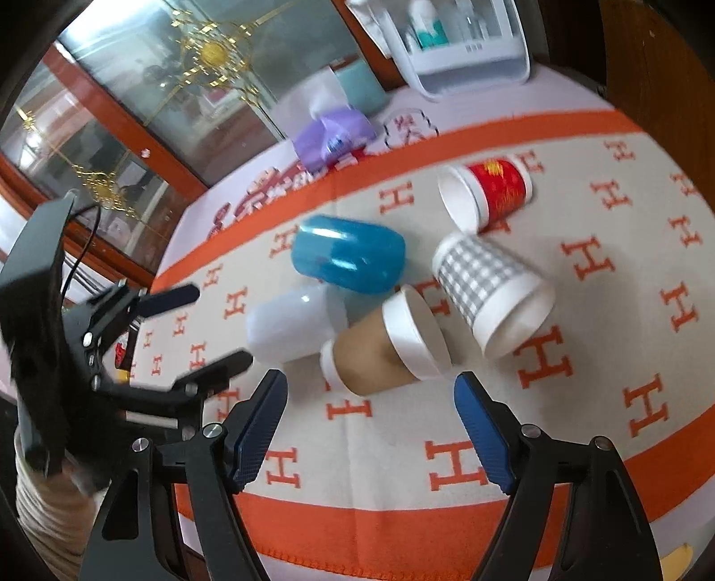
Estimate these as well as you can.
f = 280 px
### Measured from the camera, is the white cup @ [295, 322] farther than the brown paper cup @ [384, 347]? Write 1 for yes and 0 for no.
1

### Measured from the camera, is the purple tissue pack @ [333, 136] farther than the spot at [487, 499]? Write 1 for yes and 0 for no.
1

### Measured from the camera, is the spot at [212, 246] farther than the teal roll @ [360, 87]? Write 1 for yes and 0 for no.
1

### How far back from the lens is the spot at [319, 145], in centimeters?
40.9 centimeters

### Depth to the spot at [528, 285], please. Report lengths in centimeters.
15.4 centimeters

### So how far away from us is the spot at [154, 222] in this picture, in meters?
1.224 meters

